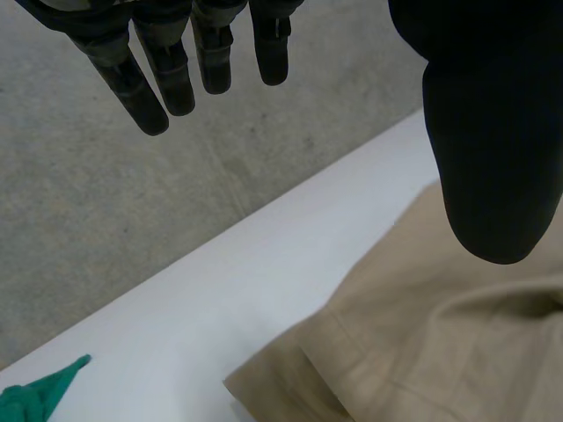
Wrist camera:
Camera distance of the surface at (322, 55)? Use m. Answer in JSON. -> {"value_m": 0.763}
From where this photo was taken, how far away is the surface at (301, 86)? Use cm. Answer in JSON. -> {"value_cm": 74.8}
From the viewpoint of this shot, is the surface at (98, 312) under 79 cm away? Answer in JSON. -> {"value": true}
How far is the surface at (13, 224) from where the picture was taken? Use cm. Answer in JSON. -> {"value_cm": 53.5}
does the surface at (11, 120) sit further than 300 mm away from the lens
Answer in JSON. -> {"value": true}
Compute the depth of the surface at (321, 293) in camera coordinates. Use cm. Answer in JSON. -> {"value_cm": 40.6}
